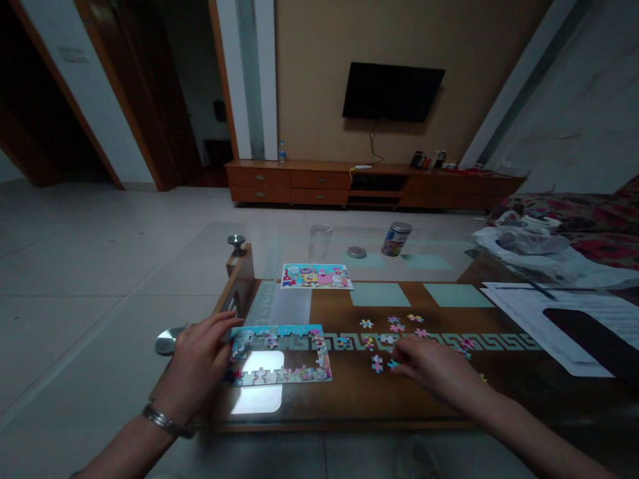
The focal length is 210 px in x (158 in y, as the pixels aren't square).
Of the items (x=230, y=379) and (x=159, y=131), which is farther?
(x=159, y=131)

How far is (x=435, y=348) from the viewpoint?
0.274 meters

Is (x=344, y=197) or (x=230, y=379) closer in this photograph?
(x=230, y=379)

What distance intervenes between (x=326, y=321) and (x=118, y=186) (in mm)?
2463

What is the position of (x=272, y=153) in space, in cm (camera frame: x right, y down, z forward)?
(-39.9, -96.7, 173.6)

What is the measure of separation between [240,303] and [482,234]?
84.0 centimetres

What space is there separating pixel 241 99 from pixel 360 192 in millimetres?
1262

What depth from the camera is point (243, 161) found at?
5.754ft

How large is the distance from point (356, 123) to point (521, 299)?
6.024ft

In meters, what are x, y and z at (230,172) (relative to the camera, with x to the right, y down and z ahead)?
(-0.691, -0.690, 1.574)

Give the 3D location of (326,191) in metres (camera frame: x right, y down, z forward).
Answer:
(0.057, -0.517, 1.689)

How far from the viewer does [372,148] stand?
1827mm

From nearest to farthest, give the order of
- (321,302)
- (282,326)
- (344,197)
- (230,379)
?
(230,379) < (282,326) < (321,302) < (344,197)

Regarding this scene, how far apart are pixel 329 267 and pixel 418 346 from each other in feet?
0.910

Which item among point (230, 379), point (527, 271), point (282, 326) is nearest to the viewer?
point (230, 379)

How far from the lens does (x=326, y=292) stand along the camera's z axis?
83.7 cm

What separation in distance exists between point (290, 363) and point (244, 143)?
1964 mm

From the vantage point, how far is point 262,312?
0.723 metres

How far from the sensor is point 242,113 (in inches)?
59.60

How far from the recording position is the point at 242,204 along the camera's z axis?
1.807 metres

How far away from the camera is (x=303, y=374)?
11.68 inches

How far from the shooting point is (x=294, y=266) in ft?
1.683
